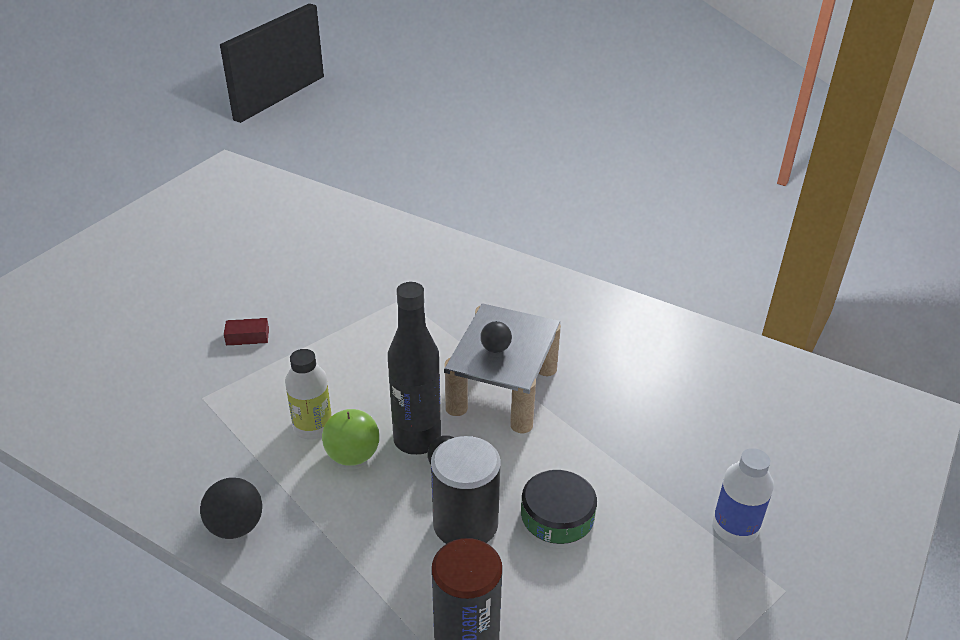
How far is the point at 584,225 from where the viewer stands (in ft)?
9.530

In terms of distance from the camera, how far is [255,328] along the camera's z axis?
1.251m

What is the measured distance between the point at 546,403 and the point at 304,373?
1.045ft

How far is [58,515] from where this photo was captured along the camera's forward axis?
1.968 meters

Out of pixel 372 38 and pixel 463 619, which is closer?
pixel 463 619

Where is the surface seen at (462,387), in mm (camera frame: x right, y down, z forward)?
(-22, 85, 1121)

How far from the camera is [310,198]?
5.126ft

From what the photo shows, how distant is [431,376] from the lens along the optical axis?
3.372 feet

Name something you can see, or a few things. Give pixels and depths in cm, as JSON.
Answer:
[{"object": "can", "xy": [465, 489], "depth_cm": 92.0}]

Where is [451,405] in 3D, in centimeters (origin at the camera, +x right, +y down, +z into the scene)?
(-3.6, 10.9, 113.9)

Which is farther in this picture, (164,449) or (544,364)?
(544,364)

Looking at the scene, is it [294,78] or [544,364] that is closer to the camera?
[544,364]

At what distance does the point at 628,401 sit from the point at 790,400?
21.5cm

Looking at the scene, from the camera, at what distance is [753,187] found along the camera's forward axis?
3.105 m

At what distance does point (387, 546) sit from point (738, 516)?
0.386 m

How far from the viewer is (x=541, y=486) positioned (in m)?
1.014

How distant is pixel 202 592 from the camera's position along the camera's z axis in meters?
1.820

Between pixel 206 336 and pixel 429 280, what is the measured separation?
0.340 m
